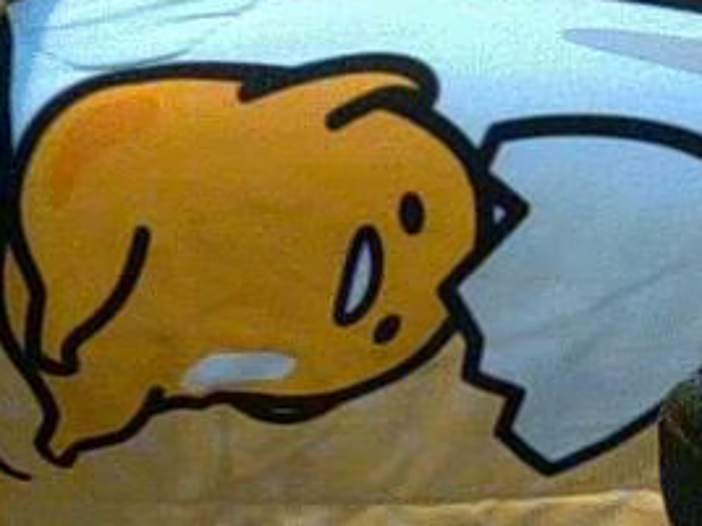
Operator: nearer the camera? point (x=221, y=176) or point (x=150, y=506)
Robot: point (x=221, y=176)
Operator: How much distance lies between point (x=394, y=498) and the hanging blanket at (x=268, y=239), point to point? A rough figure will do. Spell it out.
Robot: four inches
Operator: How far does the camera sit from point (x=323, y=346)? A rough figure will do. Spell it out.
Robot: thirteen inches
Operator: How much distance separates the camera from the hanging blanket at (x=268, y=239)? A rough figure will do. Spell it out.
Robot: thirteen inches
